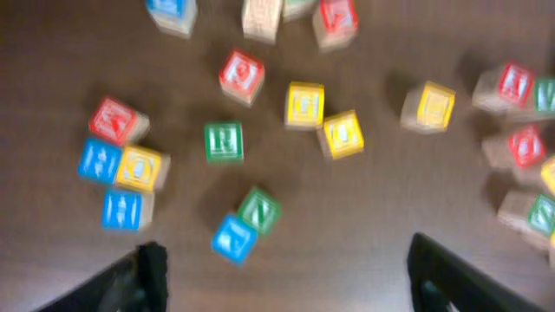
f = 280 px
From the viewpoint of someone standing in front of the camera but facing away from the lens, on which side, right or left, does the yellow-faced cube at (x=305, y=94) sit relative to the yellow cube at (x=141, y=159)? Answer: Right.
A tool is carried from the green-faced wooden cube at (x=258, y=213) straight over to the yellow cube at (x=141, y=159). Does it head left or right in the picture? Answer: Left.
